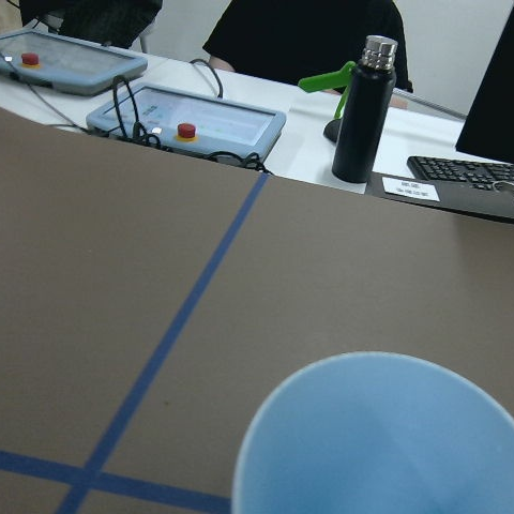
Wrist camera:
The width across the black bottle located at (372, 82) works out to 65 mm.
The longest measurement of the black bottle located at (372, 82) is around 230 mm.
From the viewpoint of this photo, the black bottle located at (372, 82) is 757 mm away.
